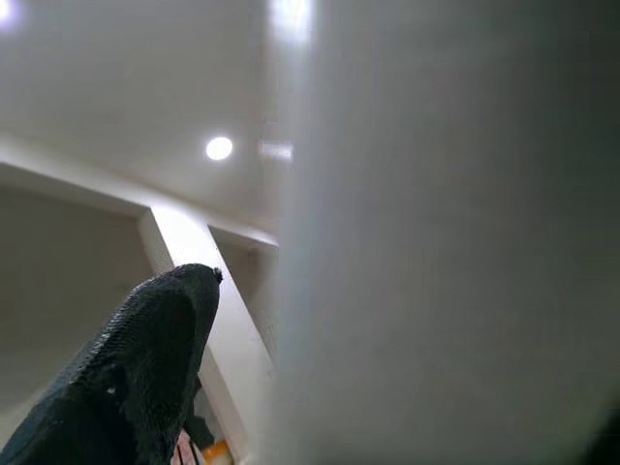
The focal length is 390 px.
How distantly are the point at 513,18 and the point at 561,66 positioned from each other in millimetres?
14

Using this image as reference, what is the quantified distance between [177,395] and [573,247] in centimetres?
7.0

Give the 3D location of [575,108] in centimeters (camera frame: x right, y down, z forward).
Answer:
(4.6, -2.1, 6.7)

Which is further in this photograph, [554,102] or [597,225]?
[554,102]

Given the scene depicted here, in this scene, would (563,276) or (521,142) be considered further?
(521,142)

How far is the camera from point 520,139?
7.2 centimetres

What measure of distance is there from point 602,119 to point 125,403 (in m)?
0.091

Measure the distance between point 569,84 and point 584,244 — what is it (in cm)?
3.5

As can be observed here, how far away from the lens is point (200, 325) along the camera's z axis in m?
0.085

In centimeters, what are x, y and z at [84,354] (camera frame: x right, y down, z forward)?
(-3.7, 2.0, 6.5)

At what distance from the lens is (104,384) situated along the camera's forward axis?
0.061 m

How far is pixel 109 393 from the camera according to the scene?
61mm

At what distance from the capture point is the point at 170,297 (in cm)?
7.9

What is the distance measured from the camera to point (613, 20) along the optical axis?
64 mm

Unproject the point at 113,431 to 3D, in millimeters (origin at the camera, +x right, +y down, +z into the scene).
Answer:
(-30, 31, 61)

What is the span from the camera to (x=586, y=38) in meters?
0.065

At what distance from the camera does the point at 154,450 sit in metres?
0.068

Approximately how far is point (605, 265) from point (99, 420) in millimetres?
73

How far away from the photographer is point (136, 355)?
0.217ft
